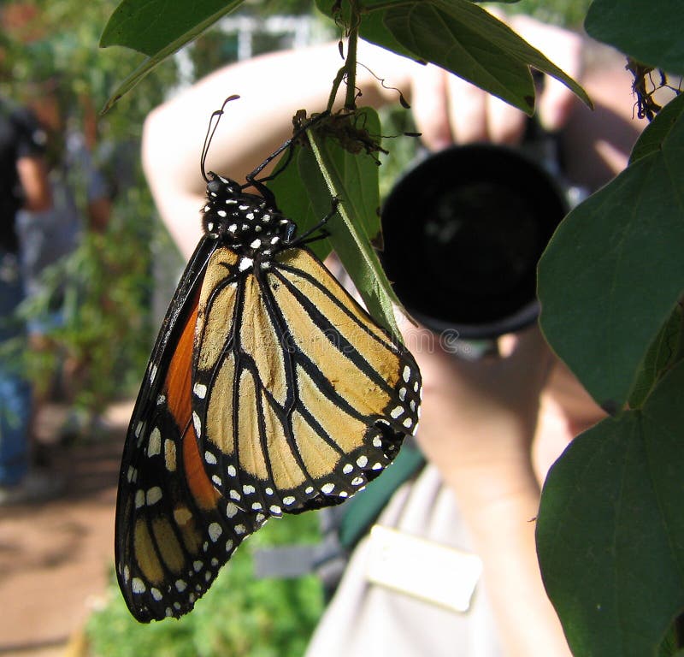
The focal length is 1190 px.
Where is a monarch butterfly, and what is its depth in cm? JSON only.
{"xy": [251, 400], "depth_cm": 16.0}
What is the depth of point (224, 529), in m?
0.169
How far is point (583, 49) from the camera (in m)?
0.218
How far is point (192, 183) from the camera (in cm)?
21.3
